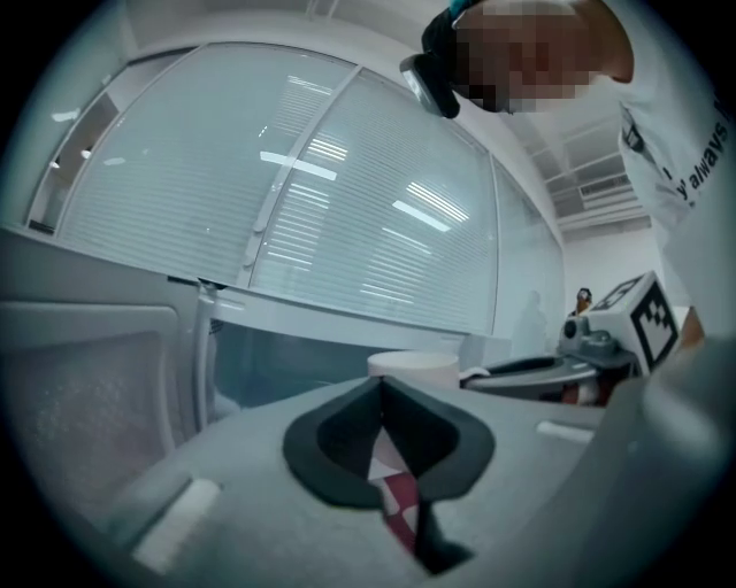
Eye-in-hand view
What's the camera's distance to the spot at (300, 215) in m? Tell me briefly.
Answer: Estimated at 0.500m.
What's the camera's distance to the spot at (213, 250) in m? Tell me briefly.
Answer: Estimated at 0.390m.
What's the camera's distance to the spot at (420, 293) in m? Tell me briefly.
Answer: Estimated at 0.662m.
